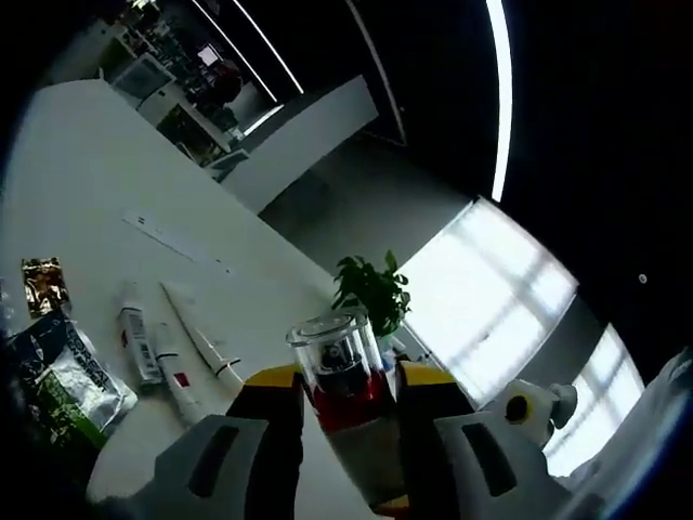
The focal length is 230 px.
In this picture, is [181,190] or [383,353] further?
[383,353]

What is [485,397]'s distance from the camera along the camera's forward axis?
1714 mm

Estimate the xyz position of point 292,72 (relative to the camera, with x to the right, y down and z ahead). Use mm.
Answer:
(-1251, -4057, 3601)

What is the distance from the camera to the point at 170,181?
44.3cm

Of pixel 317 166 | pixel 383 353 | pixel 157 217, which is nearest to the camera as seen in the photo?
pixel 157 217

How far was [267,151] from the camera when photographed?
8.242 ft

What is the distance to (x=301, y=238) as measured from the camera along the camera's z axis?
3344 millimetres

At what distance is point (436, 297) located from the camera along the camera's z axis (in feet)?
7.807

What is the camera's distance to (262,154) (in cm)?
250.0

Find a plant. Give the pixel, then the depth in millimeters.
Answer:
(369,293), 907 millimeters

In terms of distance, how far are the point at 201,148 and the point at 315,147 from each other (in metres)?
1.676

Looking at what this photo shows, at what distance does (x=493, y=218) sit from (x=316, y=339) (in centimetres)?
305.5

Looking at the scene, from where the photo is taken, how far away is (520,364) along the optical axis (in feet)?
5.598

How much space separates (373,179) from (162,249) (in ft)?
11.130

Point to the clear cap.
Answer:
[328, 336]

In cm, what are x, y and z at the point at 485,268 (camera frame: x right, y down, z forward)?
(153.5, 9.4, 228.8)

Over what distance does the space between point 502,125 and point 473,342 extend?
6.829 feet

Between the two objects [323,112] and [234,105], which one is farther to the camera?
[234,105]

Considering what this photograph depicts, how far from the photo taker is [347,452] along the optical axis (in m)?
0.085
